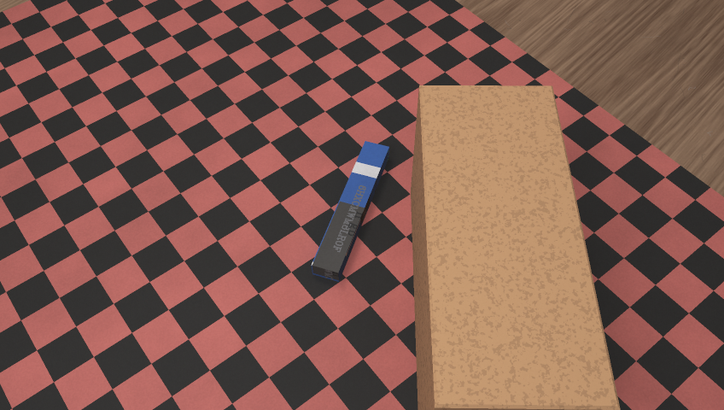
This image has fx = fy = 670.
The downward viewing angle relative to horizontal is 54°.
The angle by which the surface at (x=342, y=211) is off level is 0°.
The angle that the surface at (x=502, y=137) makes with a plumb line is 90°.
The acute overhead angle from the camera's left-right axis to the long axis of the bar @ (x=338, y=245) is 72°.
